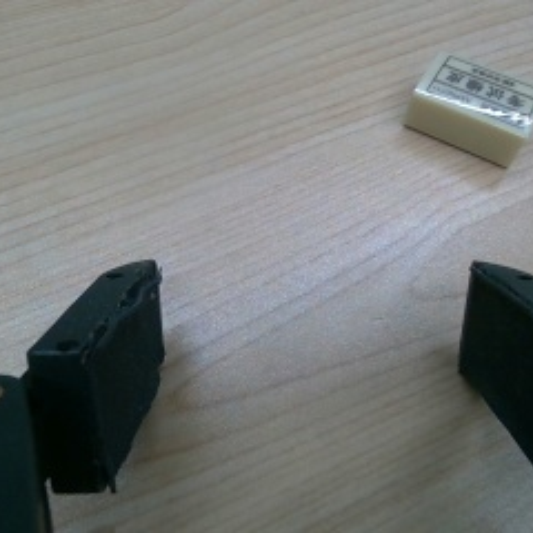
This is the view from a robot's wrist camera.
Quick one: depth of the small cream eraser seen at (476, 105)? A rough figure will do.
About 13 centimeters
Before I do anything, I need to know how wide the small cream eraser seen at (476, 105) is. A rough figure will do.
About 3 centimeters
